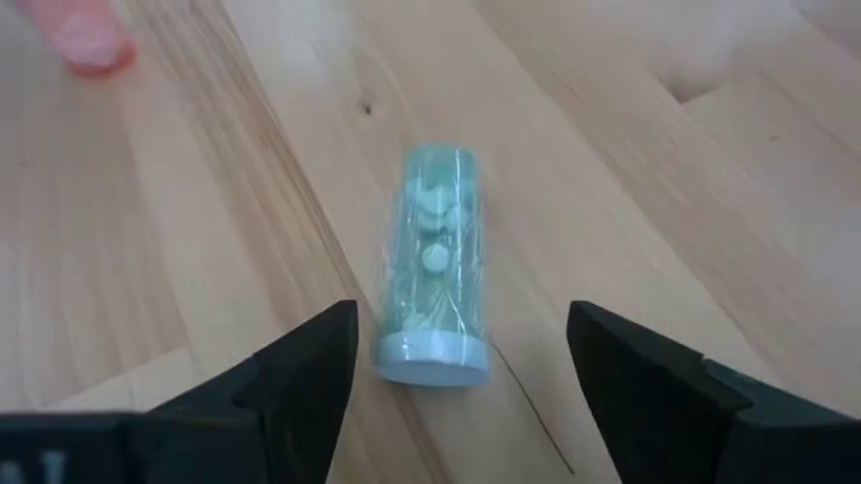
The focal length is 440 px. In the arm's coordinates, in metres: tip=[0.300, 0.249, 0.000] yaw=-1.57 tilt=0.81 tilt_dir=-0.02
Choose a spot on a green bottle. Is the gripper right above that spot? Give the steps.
Green bottle: pixel (433, 260)
Spot straight below the gripper: (474, 314)
Gap right in the picture ≈ -0.011 m
Gap up in the picture ≈ 0.011 m
Picture right, in the arm's axes = (cos(yaw), sin(yaw)) = (cos(-1.57), sin(-1.57)) = (0.001, -1.000)
Picture up, in the arm's axes = (-sin(yaw), cos(yaw)) = (1.000, 0.001)
Move = gap right · picture right + gap up · picture up = -0.011 · (0.001, -1.000) + 0.011 · (1.000, 0.001) = (0.011, 0.011) m
New position = tip + move = (0.300, 0.249) + (0.011, 0.011) = (0.311, 0.260) m
Length of the move = √(0.011² + 0.011²) = 0.016 m
Lined up (within 0.02 m)? 0.016 < 0.02, so yes
